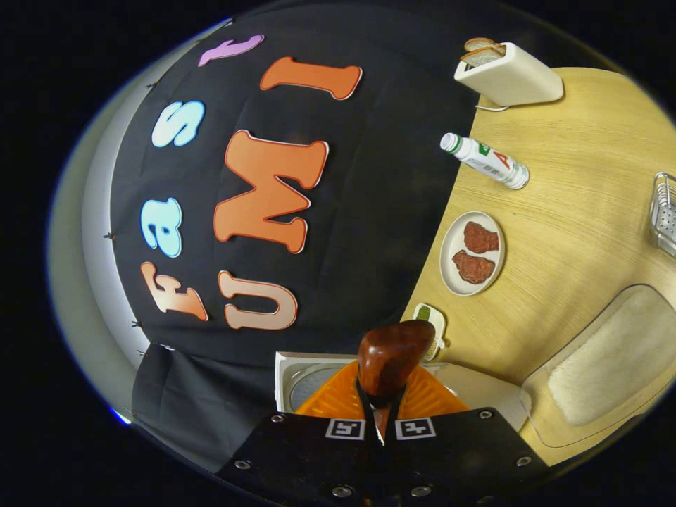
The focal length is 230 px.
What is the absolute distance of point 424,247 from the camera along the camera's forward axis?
2.459 feet

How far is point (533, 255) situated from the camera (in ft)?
0.95

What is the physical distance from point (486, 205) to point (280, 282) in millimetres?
704

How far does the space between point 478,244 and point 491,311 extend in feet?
0.58

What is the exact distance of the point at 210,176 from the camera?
23.58 inches

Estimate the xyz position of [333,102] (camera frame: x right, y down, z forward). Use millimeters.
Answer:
(-39, -493, 516)

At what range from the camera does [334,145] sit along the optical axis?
582mm

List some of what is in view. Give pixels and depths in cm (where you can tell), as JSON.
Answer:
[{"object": "wooden spoon", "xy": [391, 355], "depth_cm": 8.0}, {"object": "rice container", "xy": [611, 367]}]

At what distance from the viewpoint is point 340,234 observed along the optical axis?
71.9 cm

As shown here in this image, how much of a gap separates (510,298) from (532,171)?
298 mm

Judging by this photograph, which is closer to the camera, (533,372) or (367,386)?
(367,386)

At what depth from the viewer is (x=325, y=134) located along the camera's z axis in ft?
1.86

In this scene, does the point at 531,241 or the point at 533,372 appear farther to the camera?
the point at 531,241

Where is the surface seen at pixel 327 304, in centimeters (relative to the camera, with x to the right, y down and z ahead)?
(-4.6, 22.3, 85.6)

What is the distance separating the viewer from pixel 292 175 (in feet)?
2.03

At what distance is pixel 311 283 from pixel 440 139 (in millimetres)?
702

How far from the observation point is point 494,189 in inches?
16.28

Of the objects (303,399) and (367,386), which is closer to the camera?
(367,386)
